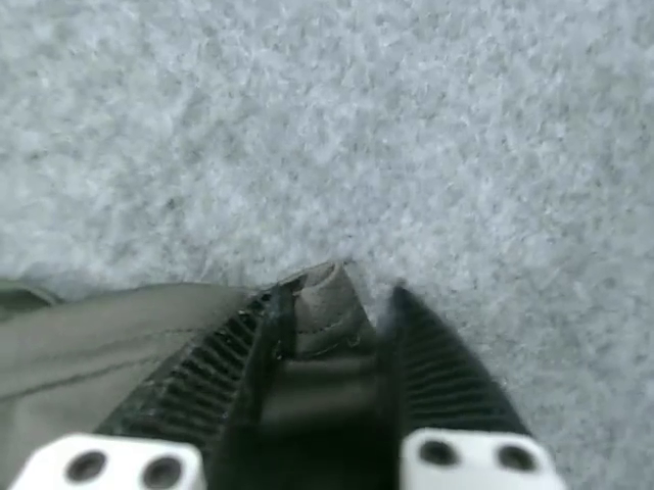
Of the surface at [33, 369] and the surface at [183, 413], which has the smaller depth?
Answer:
the surface at [183, 413]
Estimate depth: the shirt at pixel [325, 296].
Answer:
11.9 cm
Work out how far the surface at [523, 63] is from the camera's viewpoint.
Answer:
11.5 cm
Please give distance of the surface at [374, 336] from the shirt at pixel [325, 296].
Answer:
1.6 cm
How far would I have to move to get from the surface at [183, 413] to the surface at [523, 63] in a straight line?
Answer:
11.1 cm
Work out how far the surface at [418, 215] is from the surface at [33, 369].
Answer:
10.1 cm
